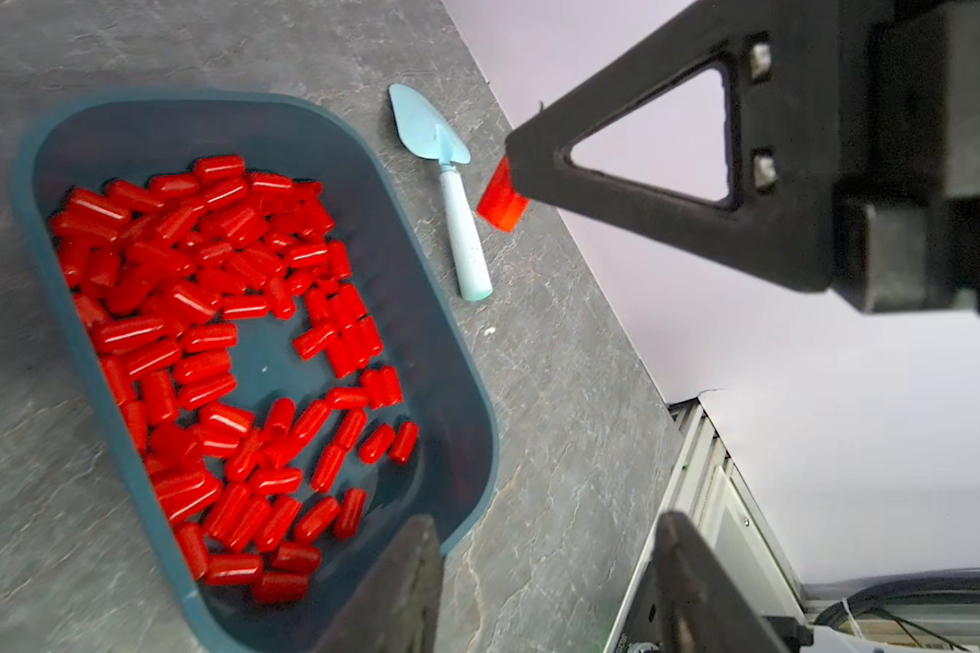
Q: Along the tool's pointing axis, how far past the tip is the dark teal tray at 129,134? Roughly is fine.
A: 7 inches.
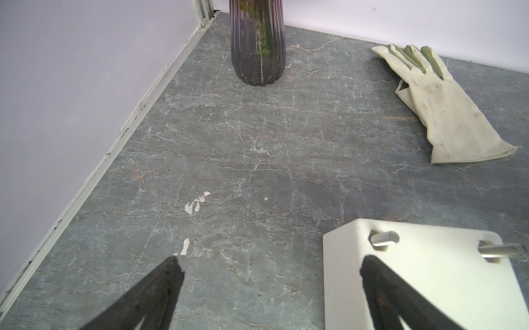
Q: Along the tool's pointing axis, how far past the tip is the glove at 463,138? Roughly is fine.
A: 9 inches.
